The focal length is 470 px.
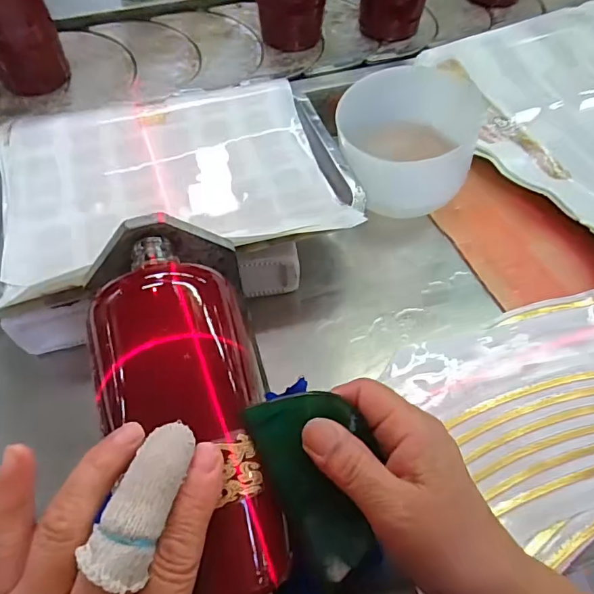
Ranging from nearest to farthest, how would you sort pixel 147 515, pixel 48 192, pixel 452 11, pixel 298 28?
1. pixel 147 515
2. pixel 48 192
3. pixel 298 28
4. pixel 452 11

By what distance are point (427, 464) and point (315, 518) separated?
6.4cm

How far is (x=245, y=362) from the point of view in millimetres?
259

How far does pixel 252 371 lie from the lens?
0.853 feet

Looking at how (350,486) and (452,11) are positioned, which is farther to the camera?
(452,11)

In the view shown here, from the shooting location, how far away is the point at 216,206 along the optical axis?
39.1 cm

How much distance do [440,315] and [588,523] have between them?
16.9 centimetres

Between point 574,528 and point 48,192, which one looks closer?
point 574,528

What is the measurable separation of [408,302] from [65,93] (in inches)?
17.57

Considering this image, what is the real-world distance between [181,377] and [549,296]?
1.079 feet

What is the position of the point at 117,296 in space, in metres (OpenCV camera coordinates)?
(-0.095, 0.000, 0.247)

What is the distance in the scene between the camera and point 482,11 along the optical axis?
62.0 centimetres

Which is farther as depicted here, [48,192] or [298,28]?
[298,28]

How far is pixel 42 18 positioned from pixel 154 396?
473 mm

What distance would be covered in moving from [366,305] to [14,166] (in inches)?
13.16

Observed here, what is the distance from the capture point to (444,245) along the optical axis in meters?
0.427

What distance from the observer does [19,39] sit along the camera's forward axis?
18.87 inches

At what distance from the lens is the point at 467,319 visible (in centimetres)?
38.1

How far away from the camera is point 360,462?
8.59 inches

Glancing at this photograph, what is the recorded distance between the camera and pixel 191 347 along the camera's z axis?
0.224 m

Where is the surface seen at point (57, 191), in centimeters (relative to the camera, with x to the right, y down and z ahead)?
(-20.7, -9.1, 40.4)

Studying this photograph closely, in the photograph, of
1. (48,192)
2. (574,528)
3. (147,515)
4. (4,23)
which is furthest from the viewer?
(4,23)

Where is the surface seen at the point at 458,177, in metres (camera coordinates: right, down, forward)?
(0.147, -0.109, 0.425)
